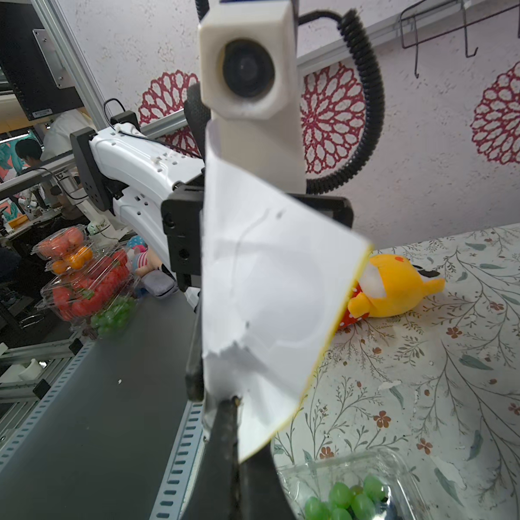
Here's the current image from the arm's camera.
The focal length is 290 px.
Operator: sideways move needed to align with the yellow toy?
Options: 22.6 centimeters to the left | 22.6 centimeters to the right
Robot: 22.6 centimeters to the right
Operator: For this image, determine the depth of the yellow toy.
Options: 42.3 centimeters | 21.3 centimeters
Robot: 42.3 centimeters
